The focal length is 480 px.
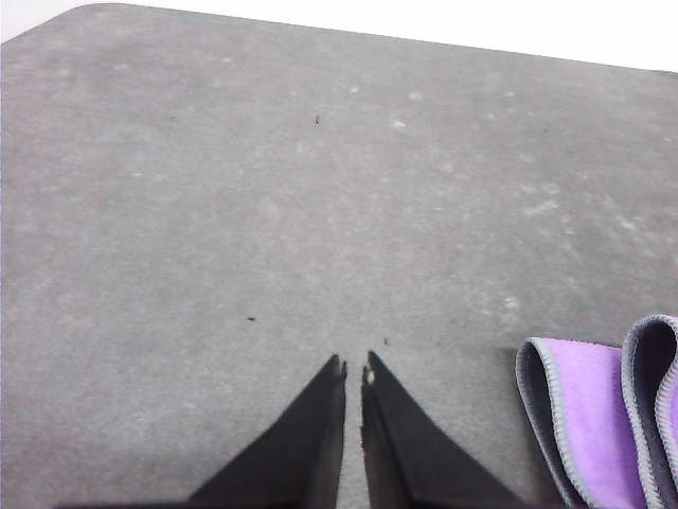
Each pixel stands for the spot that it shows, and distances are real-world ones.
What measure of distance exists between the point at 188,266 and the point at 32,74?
1.074ft

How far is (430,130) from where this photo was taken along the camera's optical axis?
462mm

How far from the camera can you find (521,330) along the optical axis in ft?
0.908

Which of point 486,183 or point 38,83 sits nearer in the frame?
point 486,183

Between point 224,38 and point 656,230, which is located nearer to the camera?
point 656,230

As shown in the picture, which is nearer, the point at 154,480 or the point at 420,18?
the point at 154,480

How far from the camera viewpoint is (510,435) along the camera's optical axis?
0.224 m

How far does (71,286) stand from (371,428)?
229mm

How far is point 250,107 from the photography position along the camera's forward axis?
18.07 inches

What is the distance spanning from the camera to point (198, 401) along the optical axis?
22.0 centimetres

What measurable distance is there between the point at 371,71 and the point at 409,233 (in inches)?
12.06

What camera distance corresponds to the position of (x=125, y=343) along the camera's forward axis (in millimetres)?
240

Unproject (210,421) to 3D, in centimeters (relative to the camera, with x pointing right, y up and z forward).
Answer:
(-6.3, -7.4, 21.4)

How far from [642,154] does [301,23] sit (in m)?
0.470

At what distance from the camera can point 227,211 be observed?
33.1 centimetres

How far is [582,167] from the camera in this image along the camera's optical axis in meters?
0.437

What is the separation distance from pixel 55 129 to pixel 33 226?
13.0 centimetres

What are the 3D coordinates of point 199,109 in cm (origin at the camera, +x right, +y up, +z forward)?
(-14.0, 13.2, 44.3)

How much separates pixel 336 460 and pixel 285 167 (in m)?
0.309

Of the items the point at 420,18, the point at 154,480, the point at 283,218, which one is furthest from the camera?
the point at 420,18

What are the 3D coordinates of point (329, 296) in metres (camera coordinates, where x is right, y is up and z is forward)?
(-0.013, -0.025, 0.280)

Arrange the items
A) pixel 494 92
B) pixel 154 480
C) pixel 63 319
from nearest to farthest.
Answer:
pixel 154 480
pixel 63 319
pixel 494 92

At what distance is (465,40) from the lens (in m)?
0.684
